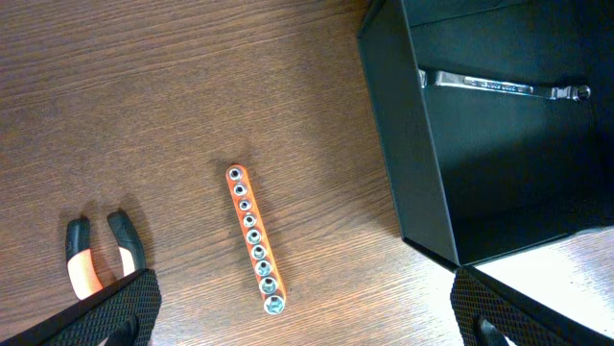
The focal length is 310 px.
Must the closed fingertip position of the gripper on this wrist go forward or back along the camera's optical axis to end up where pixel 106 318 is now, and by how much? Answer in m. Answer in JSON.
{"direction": "back", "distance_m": 0.024}

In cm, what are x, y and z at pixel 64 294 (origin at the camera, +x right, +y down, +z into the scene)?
(-19.6, 9.8, 24.9)

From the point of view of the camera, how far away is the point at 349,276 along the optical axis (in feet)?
0.880

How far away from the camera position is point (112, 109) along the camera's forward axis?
0.814 feet

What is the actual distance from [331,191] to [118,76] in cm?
19.6

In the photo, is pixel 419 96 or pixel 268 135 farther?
pixel 268 135

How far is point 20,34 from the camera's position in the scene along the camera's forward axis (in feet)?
0.792

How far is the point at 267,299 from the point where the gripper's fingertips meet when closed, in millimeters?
163

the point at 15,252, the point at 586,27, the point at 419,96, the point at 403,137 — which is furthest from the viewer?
the point at 586,27

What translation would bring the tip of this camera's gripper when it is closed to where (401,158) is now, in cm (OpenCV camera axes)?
(7.1, -4.5, 13.9)

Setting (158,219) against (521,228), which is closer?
(521,228)

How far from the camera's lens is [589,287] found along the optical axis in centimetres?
28.8

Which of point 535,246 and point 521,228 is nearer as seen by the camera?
point 535,246

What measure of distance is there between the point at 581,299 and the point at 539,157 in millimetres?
140

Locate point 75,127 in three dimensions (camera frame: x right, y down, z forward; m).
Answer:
(-0.186, -0.037, 0.246)

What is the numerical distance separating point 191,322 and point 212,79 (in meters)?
0.202

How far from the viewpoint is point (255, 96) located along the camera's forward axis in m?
0.257

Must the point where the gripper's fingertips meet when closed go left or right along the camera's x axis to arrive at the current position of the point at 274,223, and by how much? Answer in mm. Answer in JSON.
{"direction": "left", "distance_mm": 27}

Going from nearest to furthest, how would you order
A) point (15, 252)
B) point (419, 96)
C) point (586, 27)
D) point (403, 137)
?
point (419, 96)
point (403, 137)
point (15, 252)
point (586, 27)

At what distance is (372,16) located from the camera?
0.224 metres

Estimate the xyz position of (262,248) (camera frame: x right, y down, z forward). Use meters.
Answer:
(-0.035, 0.058, 0.241)

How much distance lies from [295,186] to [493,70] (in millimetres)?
201

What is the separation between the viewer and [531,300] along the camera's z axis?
70 millimetres

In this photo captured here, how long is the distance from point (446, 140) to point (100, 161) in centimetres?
28.9

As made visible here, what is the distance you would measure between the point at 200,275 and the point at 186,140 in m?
0.111

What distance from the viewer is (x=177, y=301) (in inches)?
10.10

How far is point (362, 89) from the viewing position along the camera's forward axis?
0.264 m
